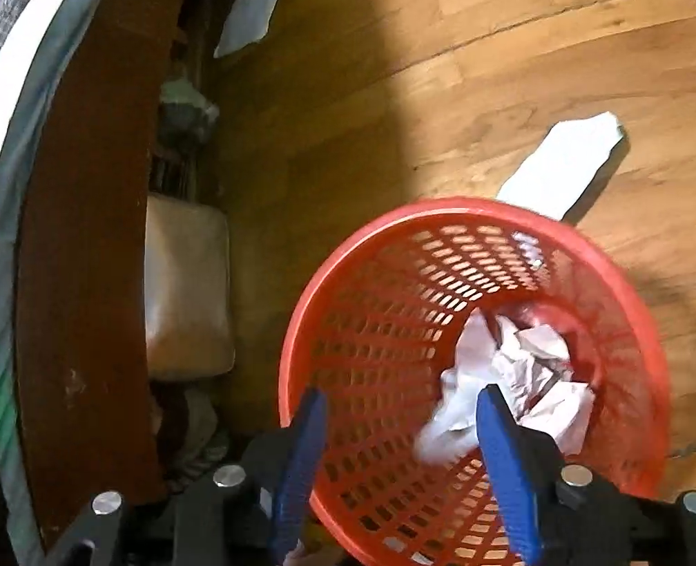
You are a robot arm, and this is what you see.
What's the distance to the point at (557, 335) from the camera position? Round it. Answer in a sentence.
The point at (557, 335) sits about 41 cm away.

Can you measure the point at (360, 48) to the point at (143, 74)? Round it. Answer in a sentence.
My estimate is 40 cm.

How far is the point at (578, 332) from where the picture was taken? Round it. Tell me briefly.
Depth: 40 cm.

Tell me the distance between the camera and the point at (90, 135). Round it. Tell me briefly.
Maybe 35 cm.

What distance is the point at (380, 285) from the camera at? Round it. Tell me briefly.
Roughly 38 cm.

Compute the depth of the point at (520, 77) in camera coordinates. Round it. Answer in a sentence.
Its depth is about 50 cm.

Check if the point at (143, 74) is closer to camera than the point at (360, 48).
yes

Measure the point at (90, 135) to the point at (578, 332), straight line. Round it. Tell me briefly.
Around 54 cm, point to point.

